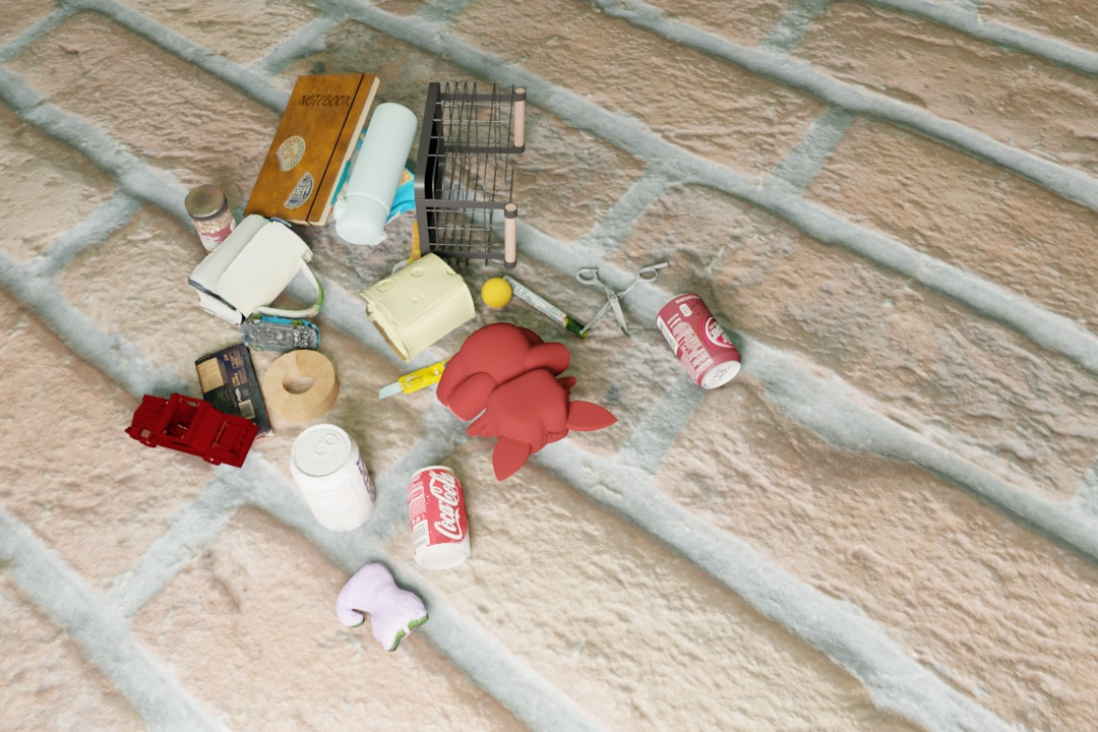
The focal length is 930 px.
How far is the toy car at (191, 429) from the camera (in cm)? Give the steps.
Endpoints: (133, 412), (252, 445)
Actual span ≈ 15.1 cm
Span in pixels = sqrt((252 - 133)^2 + (445 - 412)^2) = 123 px
Depth = focal length * actual span / span in pixels = 930 * 15.1 / 123 = 114.2 cm
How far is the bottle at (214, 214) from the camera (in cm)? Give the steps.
Endpoints: (197, 186), (222, 242)
Actual span ≈ 8.7 cm
Span in pixels = sqrt((222 - 197)^2 + (242 - 186)^2) = 61 px
Depth = focal length * actual span / span in pixels = 930 * 8.7 / 61 = 132.6 cm
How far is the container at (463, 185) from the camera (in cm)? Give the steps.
Endpoints: (475, 82), (463, 259)
Actual span ≈ 24.2 cm
Span in pixels = sqrt((475 - 463)^2 + (259 - 82)^2) = 177 px
Depth = focal length * actual span / span in pixels = 930 * 24.2 / 177 = 127.2 cm
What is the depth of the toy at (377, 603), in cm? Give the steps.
Endpoints: (347, 581), (408, 635)
Actual span ≈ 8.9 cm
Span in pixels = sqrt((408 - 347)^2 + (635 - 581)^2) = 81 px
Depth = focal length * actual span / span in pixels = 930 * 8.9 / 81 = 102.2 cm
